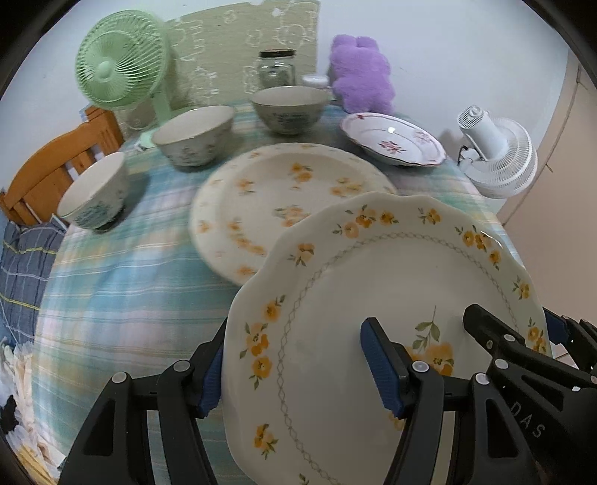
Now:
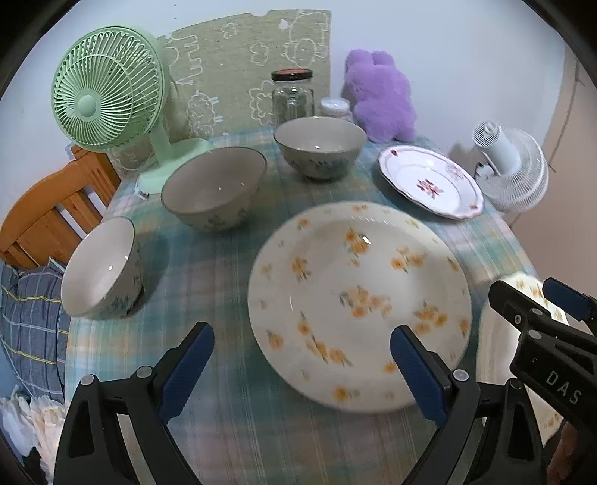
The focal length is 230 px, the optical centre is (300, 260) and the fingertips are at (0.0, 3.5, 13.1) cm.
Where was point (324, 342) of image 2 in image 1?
[251, 240]
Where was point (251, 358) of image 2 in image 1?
[190, 255]
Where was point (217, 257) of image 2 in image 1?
[187, 185]
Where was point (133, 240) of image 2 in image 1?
[122, 164]
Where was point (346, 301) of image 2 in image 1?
[280, 214]
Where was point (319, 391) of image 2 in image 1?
[225, 267]
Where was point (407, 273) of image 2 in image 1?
[343, 198]
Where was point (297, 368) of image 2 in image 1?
[214, 248]
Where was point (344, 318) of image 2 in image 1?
[274, 226]
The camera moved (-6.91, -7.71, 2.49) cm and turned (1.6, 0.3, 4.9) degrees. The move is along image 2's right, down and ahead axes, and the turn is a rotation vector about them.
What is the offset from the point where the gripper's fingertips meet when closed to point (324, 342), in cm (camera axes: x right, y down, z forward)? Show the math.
Match in image 1: (251, 240)
Lens distortion: small
Without the rotation = (251, 240) rotated by (-1.6, -0.3, -4.9) degrees = (249, 251)
Disparity in y = 251 - 342 = -91 px
Pixels from centre = 251 - 260 = -9 px
Depth = (focal length × move down - pixels from centre × move ahead) / disparity = (230 × (-7.71) - (-9) × 2.49) / (-91) = (-1773.3 - (-22.41)) / (-91) = -1750.89 / (-91) = 19.2 cm
Right of the camera ≈ 2.1 cm
Down from the camera ≈ 7.2 cm
Offset = (right, down, depth) - fingertips = (2.1, 7.2, 19.2) - (0.0, 3.5, 13.1) = (2.1, 3.7, 6.1) cm
Between the fingers? no
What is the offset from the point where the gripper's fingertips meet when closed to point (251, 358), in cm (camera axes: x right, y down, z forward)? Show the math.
Match in image 1: (190, 255)
Lens distortion: too large to triangulate
Depth ≈ 18.8 cm
Right of the camera ≈ -4.4 cm
Down from the camera ≈ 8.8 cm
Offset = (right, down, depth) - fingertips = (-4.4, 8.8, 18.8) - (0.0, 3.5, 13.1) = (-4.4, 5.3, 5.7) cm
Between the fingers? no
